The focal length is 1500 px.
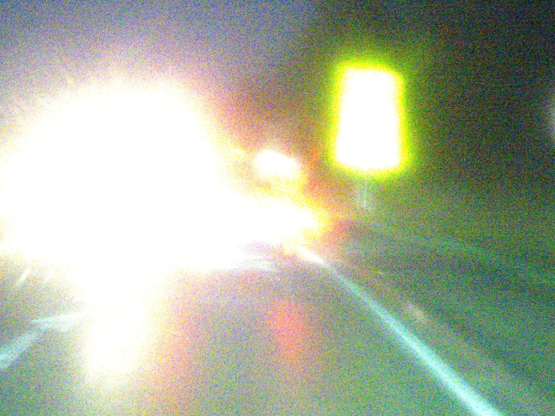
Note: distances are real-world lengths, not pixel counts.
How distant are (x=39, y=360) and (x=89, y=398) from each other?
1769 mm

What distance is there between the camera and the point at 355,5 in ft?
184

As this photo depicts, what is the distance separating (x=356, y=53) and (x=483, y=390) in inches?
1818

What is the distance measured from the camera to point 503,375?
1114cm

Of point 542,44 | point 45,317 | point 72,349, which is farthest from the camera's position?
point 542,44

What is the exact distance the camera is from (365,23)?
5613 centimetres

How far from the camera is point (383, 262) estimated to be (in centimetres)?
5642

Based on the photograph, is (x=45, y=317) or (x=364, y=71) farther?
(x=364, y=71)

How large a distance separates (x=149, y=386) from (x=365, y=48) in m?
46.6

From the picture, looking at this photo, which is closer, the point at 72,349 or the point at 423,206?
the point at 72,349

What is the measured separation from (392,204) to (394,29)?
21.4 feet

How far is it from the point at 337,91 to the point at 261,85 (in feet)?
9.38

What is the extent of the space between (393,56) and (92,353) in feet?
147

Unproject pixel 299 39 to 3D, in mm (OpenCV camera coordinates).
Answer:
(817, -6274, 56231)

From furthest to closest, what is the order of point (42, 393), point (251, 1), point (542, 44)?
point (251, 1), point (542, 44), point (42, 393)

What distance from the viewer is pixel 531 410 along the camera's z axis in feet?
31.9

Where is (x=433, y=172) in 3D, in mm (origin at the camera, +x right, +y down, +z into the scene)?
(5840, -1330, 56218)

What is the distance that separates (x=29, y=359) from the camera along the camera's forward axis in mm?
12694

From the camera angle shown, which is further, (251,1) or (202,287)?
(251,1)

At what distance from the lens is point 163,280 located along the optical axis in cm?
1923

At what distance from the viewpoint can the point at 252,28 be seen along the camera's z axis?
184ft

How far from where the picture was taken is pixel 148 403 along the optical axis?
33.1ft

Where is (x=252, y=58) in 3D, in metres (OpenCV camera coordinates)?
(-0.96, -5.56, 56.28)
